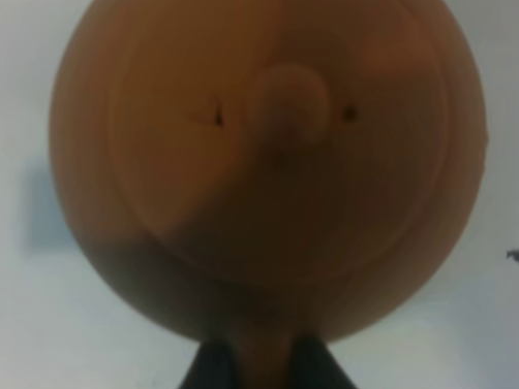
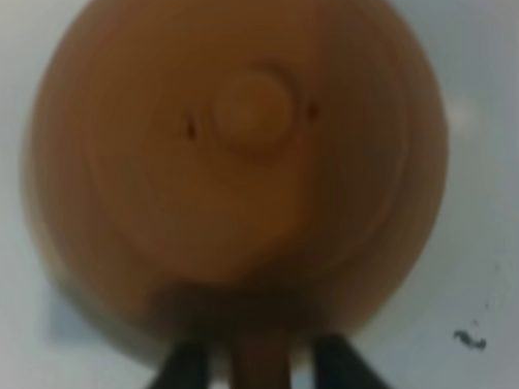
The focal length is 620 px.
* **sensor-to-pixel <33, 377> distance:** 16.6 centimeters.
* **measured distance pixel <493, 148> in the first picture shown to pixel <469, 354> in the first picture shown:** 5.8 centimeters.
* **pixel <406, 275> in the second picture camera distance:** 17.2 centimeters.
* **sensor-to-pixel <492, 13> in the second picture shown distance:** 19.2 centimeters.
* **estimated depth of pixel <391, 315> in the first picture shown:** 17.7 centimeters.
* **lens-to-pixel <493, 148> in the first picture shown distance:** 17.6 centimeters.
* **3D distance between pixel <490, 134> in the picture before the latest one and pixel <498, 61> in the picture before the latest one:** 2.0 centimeters.
